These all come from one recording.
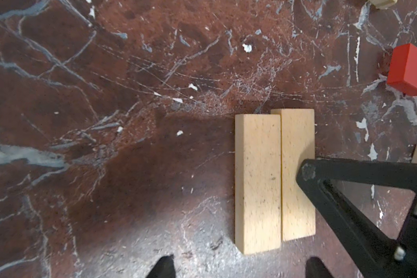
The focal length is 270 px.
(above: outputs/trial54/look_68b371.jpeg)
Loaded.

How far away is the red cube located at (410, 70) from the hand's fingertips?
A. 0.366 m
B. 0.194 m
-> B. 0.194 m
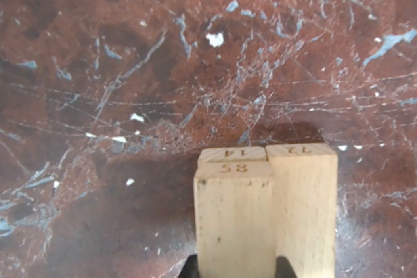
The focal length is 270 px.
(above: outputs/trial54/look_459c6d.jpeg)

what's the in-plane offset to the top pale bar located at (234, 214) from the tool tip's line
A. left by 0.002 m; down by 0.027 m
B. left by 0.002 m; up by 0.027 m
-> B. left by 0.002 m; up by 0.027 m
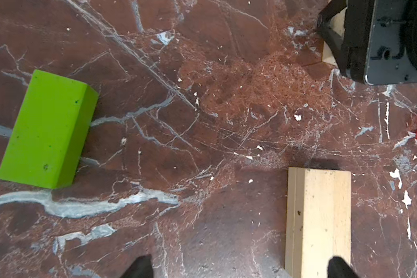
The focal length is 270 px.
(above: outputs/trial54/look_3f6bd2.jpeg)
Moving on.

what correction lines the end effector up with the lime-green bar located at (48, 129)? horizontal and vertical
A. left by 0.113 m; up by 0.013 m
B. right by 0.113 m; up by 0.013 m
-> A. left by 0.113 m; up by 0.013 m
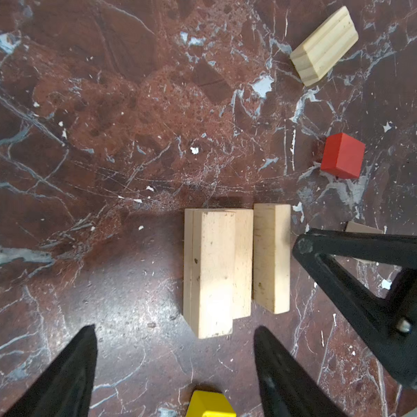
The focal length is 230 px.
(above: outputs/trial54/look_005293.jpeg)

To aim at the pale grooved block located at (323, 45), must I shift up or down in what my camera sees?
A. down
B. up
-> B. up
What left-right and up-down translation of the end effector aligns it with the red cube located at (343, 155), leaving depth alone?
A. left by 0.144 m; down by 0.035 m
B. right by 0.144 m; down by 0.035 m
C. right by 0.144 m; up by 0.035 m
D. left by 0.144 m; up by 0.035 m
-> C. right by 0.144 m; up by 0.035 m
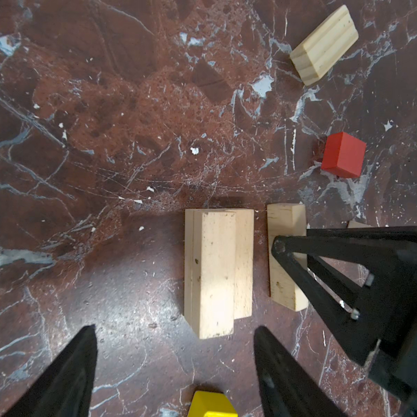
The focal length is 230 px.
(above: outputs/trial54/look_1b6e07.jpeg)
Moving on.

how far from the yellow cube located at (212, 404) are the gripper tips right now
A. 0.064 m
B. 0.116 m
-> B. 0.116 m
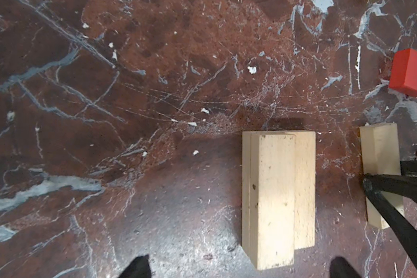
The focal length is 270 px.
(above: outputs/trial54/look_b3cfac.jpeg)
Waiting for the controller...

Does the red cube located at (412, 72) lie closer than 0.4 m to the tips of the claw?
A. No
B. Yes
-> B. Yes
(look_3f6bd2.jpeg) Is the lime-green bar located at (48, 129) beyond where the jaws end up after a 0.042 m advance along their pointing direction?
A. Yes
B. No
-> A. Yes
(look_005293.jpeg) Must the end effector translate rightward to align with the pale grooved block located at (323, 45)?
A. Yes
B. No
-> A. Yes
